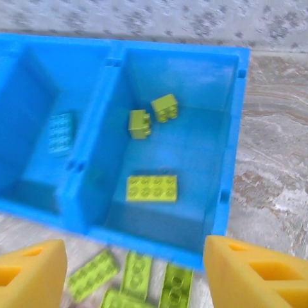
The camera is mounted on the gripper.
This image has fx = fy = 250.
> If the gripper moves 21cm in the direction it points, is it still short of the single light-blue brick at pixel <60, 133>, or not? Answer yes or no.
Yes
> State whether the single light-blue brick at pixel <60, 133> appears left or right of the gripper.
The answer is left.
